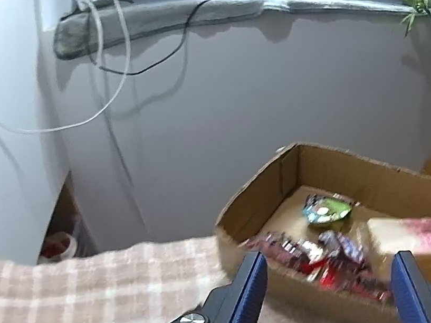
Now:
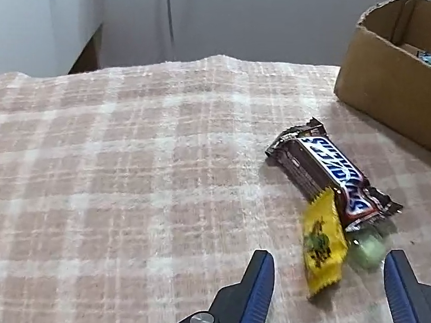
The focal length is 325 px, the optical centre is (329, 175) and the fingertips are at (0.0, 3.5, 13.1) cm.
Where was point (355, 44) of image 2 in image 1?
[218, 243]
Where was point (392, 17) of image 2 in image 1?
[272, 179]
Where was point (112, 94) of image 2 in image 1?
[71, 287]
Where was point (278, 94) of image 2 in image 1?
[181, 279]
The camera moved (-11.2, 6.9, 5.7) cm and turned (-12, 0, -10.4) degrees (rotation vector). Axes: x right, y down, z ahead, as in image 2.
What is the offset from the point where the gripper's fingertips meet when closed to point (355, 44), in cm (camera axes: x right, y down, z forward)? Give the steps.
Match in image 1: (218, 243)
Lens distortion: too large to triangulate
Estimated depth ~ 19.9 cm
Right of the camera ~ 1.7 cm
Down from the camera ~ -8.5 cm
Offset = (right, down, depth) - fingertips = (1.7, -8.5, 19.9) - (0.0, 3.5, 13.1) = (1.7, -12.0, 6.8) cm
Between the fingers? no
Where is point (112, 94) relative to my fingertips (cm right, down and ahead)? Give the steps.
Match in image 1: (71, 287)
Lens distortion: too large to triangulate
Estimated depth ~ 18.2 cm
Right of the camera ~ -14.9 cm
Down from the camera ~ -5.6 cm
Offset = (right, down, depth) - fingertips = (-14.9, -5.6, 18.2) - (0.0, 3.5, 13.1) = (-14.9, -9.1, 5.1) cm
Between the fingers? no
